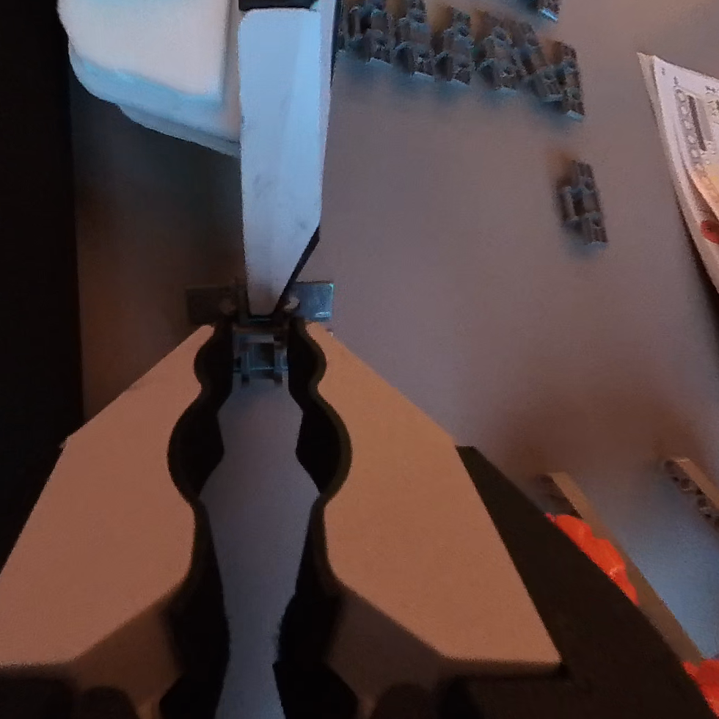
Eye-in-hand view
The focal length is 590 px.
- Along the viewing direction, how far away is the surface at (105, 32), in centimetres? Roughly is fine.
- about 12 centimetres
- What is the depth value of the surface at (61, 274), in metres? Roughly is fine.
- about 0.13 metres
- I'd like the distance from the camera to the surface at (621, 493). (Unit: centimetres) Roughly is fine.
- about 23 centimetres
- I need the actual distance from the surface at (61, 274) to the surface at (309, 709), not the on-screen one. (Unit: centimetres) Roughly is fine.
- about 12 centimetres
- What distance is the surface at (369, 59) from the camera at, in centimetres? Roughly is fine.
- about 22 centimetres
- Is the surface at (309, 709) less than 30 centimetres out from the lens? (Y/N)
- Y
